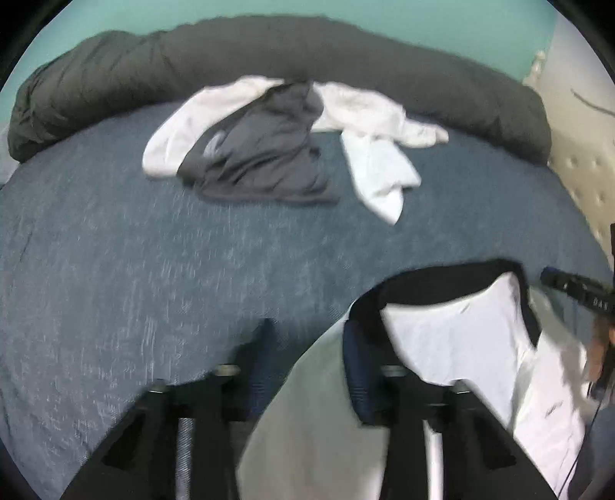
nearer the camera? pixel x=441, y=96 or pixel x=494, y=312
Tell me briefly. Of pixel x=441, y=96 and pixel x=494, y=312, nearest the camera position is pixel x=494, y=312.
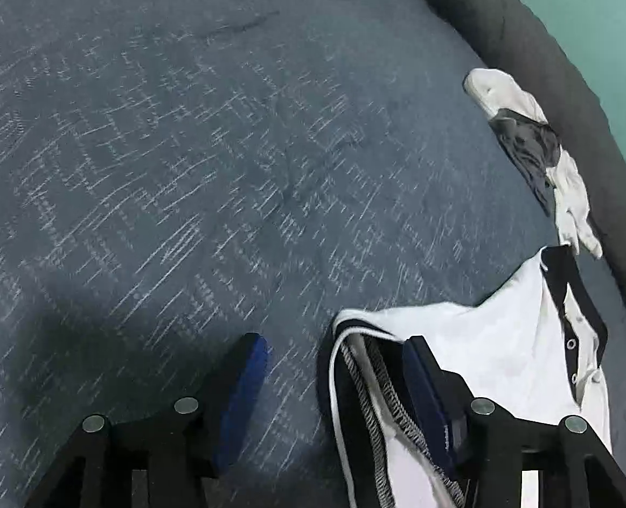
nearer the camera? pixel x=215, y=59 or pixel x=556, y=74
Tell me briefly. Of pixel x=215, y=59 and pixel x=556, y=74, nearest the camera position is pixel x=215, y=59.
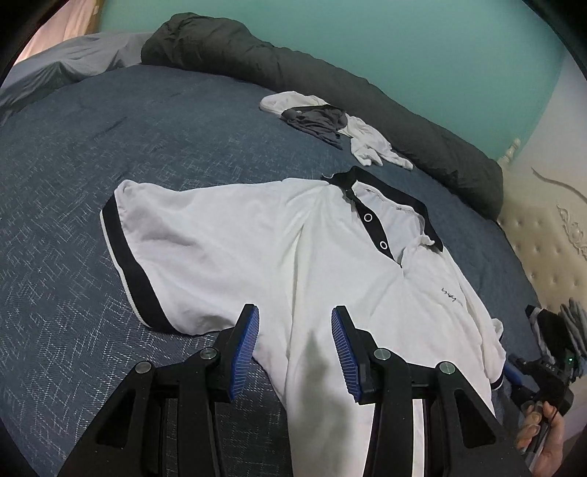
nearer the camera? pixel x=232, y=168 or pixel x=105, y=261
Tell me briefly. Of pixel x=232, y=168 and pixel x=105, y=261, nearest the camera position is pixel x=105, y=261.
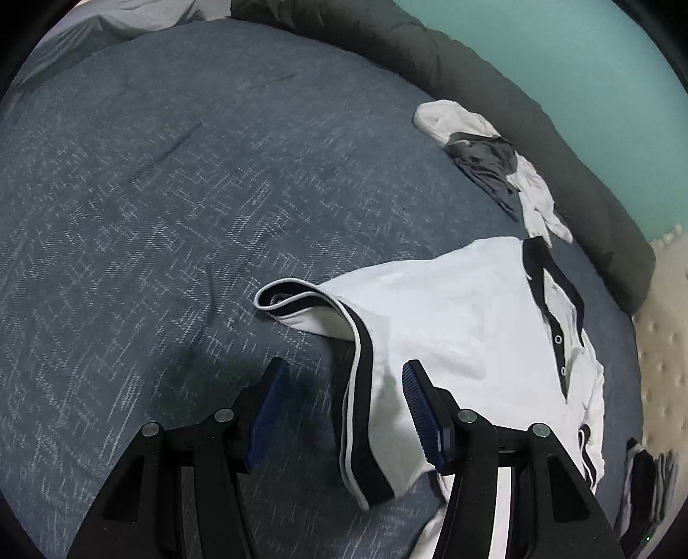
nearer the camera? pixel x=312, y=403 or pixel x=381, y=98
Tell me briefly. Of pixel x=312, y=403 and pixel x=381, y=98, nearest the camera position is pixel x=312, y=403.
